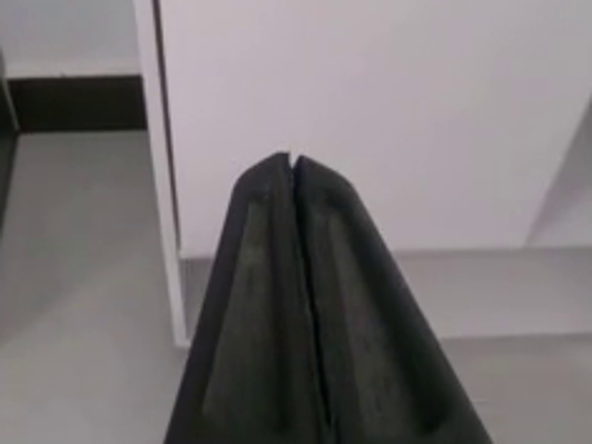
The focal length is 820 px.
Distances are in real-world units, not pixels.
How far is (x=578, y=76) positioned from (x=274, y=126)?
0.514 feet

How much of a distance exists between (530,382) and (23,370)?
0.377 m

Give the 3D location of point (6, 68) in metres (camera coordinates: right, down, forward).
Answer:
(-0.253, -0.133, 0.690)

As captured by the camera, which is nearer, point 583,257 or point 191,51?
point 191,51

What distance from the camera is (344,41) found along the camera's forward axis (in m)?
0.408

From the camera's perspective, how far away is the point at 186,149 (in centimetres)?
45.2

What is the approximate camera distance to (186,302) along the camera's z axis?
1.925 feet

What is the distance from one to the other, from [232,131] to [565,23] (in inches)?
6.91

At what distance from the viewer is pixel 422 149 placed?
0.468 m

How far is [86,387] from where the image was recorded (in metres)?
0.589

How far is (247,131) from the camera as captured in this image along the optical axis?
0.448 m

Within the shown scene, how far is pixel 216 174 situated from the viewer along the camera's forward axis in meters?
0.471

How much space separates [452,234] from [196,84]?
201mm

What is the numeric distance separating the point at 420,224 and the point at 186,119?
0.557 feet

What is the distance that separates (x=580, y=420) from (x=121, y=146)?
0.443 metres

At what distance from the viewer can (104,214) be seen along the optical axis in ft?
2.264

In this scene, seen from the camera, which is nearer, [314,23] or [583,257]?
[314,23]

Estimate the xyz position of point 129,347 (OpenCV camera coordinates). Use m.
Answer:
(-0.128, 0.095, 0.613)

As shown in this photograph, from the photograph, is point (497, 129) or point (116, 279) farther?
point (116, 279)

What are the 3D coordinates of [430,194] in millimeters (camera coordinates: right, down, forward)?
(79, -17, 499)

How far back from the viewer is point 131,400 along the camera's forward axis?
58.6 cm
